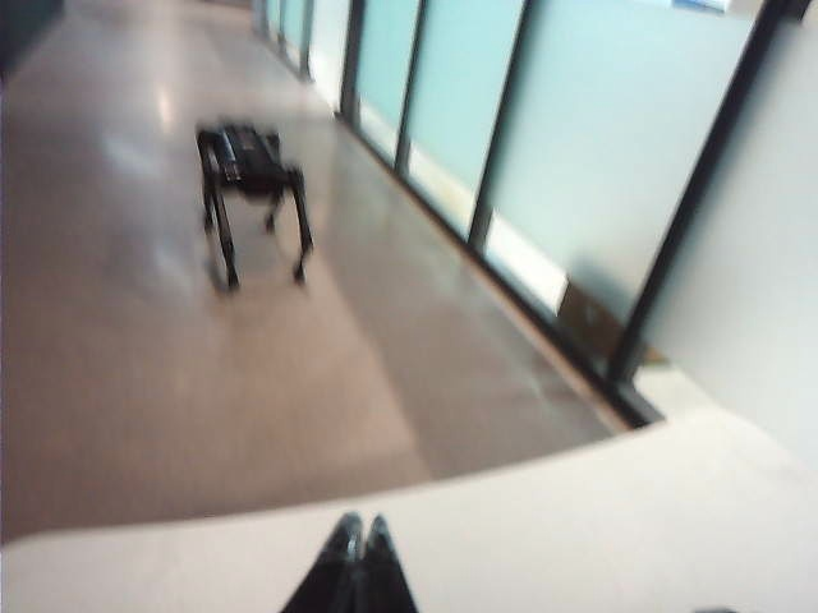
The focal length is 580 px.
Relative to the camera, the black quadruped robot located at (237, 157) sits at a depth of 1.94m.
